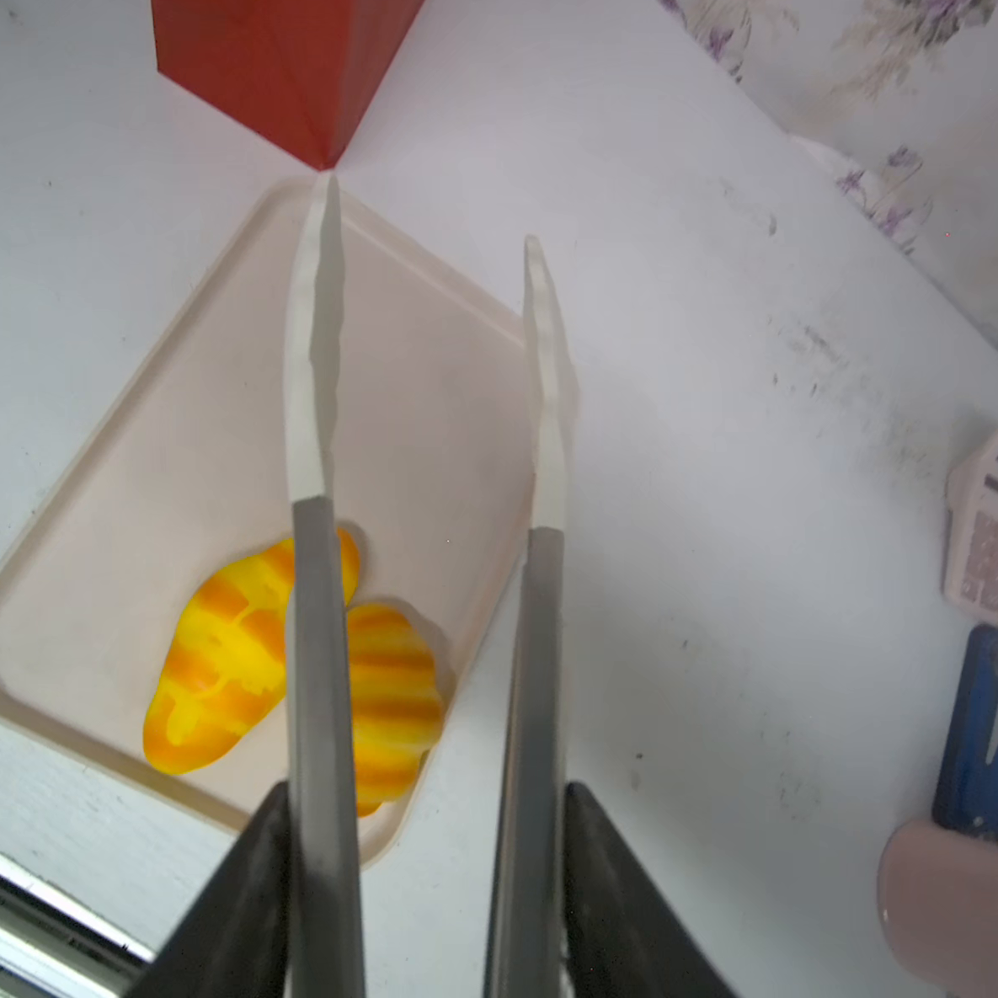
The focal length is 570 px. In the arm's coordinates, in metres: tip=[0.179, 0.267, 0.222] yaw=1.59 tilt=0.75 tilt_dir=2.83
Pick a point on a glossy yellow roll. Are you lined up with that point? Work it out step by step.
Glossy yellow roll: at (221, 687)
Where the gripper would land if lowered vertically: (301, 693)
Error right in the picture: about -0.038 m
Error up in the picture: about 0.007 m
Picture right, in the arm's axes = (cos(yaw), sin(yaw)) = (cos(1.59), sin(1.59)) = (-0.019, 1.000)
Picture up, in the arm's axes = (-sin(yaw), cos(yaw)) = (-1.000, -0.019)
Move = error right * picture right + error up * picture up = -0.038 * (-0.019, 1.000) + 0.007 * (-1.000, -0.019) = (-0.006, -0.038) m
Target = tip + move = (0.179, 0.267) + (-0.006, -0.038) = (0.173, 0.229) m
Length of the move = sqrt((-0.006)^2 + (-0.038)^2) = 0.038 m
Lined up (within 0.02 m)? 0.038 >= 0.02, so no
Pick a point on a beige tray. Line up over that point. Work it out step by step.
Beige tray: at (165, 501)
Where the gripper would land if lowered vertically: (301, 693)
Error right in the picture: about -0.073 m
Error up in the picture: about 0.089 m
Picture right, in the arm's axes = (cos(yaw), sin(yaw)) = (cos(1.59), sin(1.59)) = (-0.019, 1.000)
Picture up, in the arm's axes = (-sin(yaw), cos(yaw)) = (-1.000, -0.019)
Move = error right * picture right + error up * picture up = -0.073 * (-0.019, 1.000) + 0.089 * (-1.000, -0.019) = (-0.088, -0.075) m
Target = tip + move = (0.179, 0.267) + (-0.088, -0.075) = (0.091, 0.192) m
Length of the move = sqrt((-0.088)^2 + (-0.075)^2) = 0.116 m
Lined up before moving (within 0.02 m)? 0.116 >= 0.02, so no
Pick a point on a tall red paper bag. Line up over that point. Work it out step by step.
Tall red paper bag: at (283, 56)
Where the gripper would land if lowered vertically: (301, 693)
Error right in the picture: about -0.031 m
Error up in the picture: about 0.300 m
Picture right, in the arm's axes = (cos(yaw), sin(yaw)) = (cos(1.59), sin(1.59)) = (-0.019, 1.000)
Picture up, in the arm's axes = (-sin(yaw), cos(yaw)) = (-1.000, -0.019)
Move = error right * picture right + error up * picture up = -0.031 * (-0.019, 1.000) + 0.300 * (-1.000, -0.019) = (-0.299, -0.037) m
Target = tip + move = (0.179, 0.267) + (-0.299, -0.037) = (-0.120, 0.230) m
Length of the move = sqrt((-0.299)^2 + (-0.037)^2) = 0.301 m
Lined up before moving (within 0.02 m)? 0.301 >= 0.02, so no
